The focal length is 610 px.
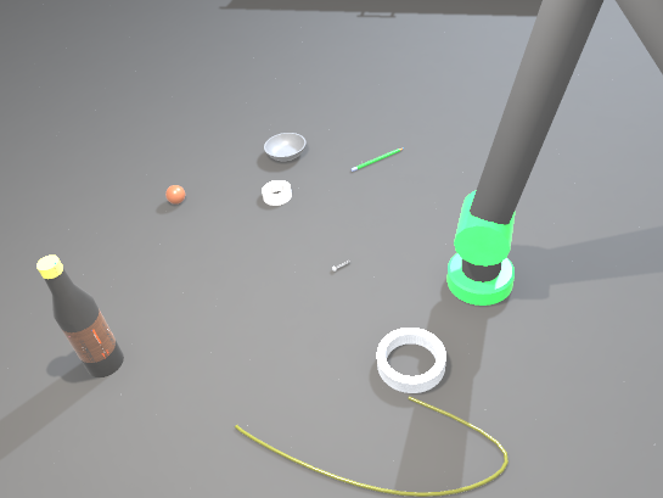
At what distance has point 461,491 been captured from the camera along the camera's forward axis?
0.789 metres

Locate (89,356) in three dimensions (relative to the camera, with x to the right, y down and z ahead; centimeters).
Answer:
(-37.1, 16.4, 93.4)

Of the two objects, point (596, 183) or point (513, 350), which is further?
point (596, 183)

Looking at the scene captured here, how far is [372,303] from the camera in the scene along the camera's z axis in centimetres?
103.2

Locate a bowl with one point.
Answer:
(285,146)

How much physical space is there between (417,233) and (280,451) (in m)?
0.484

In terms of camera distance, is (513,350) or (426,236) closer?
(513,350)

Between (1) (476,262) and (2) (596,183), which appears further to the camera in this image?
(2) (596,183)

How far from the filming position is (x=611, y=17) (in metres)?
1.686

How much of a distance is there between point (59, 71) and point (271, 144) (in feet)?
2.759

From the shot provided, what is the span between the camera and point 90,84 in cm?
170.7

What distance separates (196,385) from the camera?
0.947 m

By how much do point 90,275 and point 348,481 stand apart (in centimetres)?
63.5

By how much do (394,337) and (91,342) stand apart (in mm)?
458

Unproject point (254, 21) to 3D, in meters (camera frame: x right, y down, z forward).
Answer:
(-0.240, -0.712, 1.906)

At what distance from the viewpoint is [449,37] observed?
169.8 centimetres

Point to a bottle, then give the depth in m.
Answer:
(80, 320), 0.884 m

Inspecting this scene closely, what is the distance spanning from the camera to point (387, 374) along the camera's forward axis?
35.47 inches

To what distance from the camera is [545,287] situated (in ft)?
3.351
